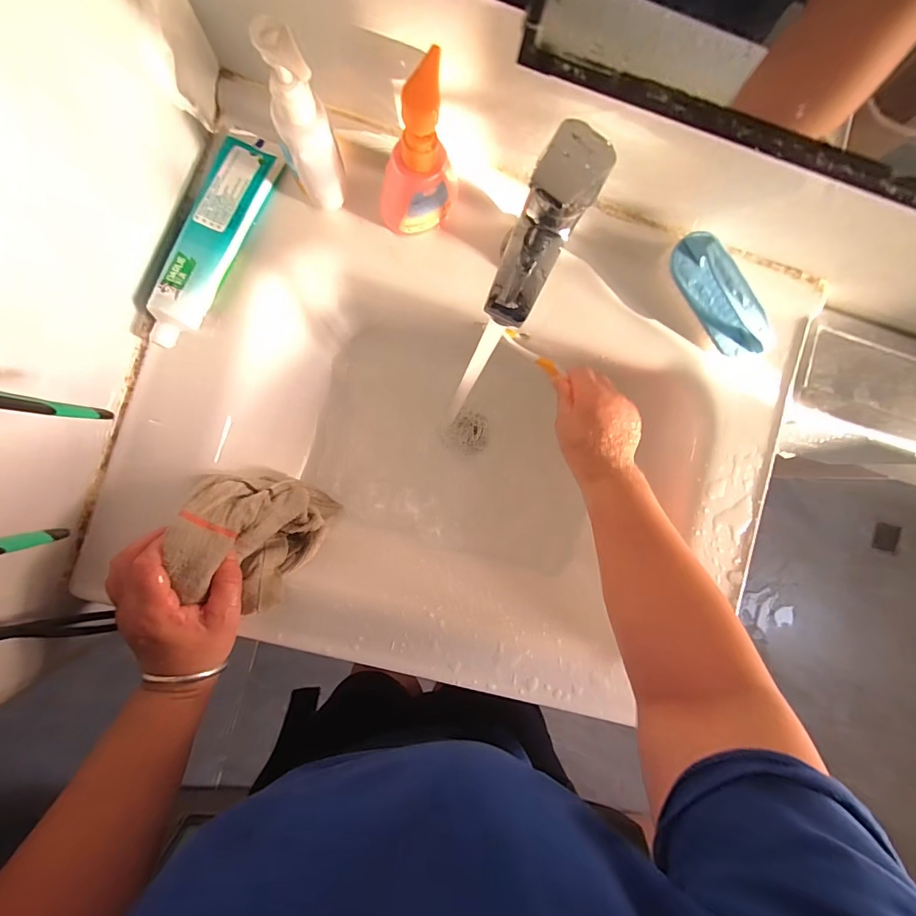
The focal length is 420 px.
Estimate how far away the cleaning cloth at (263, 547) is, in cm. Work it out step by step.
Endpoints: (162, 537), (324, 537)
True span ≈ 14.4 cm
Span in the image = 324 − 162 = 162 px
Depth = focal length × true span ÷ span in the image = 420 × 14.4 ÷ 162 = 37.3 cm
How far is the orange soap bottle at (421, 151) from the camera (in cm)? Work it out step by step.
Endpoints: (436, 45), (399, 234)
True span ≈ 14.8 cm
Span in the image = √((436 − 399)² + (234 − 45)²) = 193 px
Depth = focal length × true span ÷ span in the image = 420 × 14.8 ÷ 193 = 32.2 cm
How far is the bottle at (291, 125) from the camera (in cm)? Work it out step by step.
Endpoints: (261, 15), (334, 211)
True span ≈ 15.3 cm
Span in the image = √((334 − 261)² + (211 − 15)²) = 209 px
Depth = focal length × true span ÷ span in the image = 420 × 15.3 ÷ 209 = 30.7 cm
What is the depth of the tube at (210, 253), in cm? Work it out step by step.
Endpoints: (258, 138), (150, 342)
True span ≈ 19.5 cm
Span in the image = √((258 − 150)² + (342 − 138)²) = 231 px
Depth = focal length × true span ÷ span in the image = 420 × 19.5 ÷ 231 = 35.5 cm
